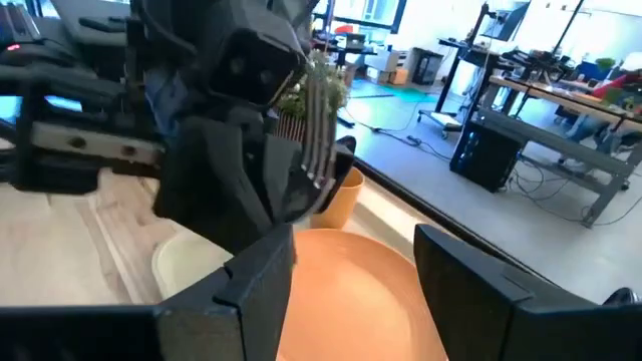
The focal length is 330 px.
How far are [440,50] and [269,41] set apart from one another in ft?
16.231

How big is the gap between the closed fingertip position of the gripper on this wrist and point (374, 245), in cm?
38.0

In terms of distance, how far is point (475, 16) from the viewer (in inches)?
134.21

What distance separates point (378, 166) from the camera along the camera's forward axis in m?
2.857

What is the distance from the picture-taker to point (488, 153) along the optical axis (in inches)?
112.27

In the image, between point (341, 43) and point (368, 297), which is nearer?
point (368, 297)

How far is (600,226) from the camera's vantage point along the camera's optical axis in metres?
2.715

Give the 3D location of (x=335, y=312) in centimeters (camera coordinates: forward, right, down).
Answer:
(39.8, 0.9, 16.0)

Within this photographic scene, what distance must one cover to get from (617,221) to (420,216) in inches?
128.13

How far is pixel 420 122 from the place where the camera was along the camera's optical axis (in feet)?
13.261

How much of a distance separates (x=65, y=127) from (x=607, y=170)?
3.343 meters

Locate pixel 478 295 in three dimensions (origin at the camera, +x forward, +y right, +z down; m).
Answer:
(0.069, 0.032, 0.024)

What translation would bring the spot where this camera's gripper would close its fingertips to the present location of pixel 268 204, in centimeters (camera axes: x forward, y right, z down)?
(5.5, -4.1, -0.7)

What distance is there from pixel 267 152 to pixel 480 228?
8.026ft

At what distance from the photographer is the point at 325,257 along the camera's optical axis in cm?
46.2

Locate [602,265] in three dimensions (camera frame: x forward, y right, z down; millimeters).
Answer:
(2209, 1876, 574)

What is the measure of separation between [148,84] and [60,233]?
0.337 metres

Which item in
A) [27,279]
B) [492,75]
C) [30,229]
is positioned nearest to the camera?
[27,279]

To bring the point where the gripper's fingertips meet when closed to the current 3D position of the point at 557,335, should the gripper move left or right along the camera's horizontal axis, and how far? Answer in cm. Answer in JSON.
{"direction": "right", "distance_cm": 2.4}

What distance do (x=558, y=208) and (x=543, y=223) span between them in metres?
0.365

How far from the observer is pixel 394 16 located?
4475mm

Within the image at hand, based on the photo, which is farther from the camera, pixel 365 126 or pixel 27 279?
pixel 365 126

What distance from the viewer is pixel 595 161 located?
257.7cm

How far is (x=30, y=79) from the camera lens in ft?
0.428

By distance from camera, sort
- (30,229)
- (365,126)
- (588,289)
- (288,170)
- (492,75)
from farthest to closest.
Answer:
(365,126), (492,75), (588,289), (30,229), (288,170)

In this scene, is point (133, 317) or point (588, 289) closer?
point (133, 317)

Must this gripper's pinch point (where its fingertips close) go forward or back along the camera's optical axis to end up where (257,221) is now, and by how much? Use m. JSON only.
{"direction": "forward", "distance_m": 0.034}
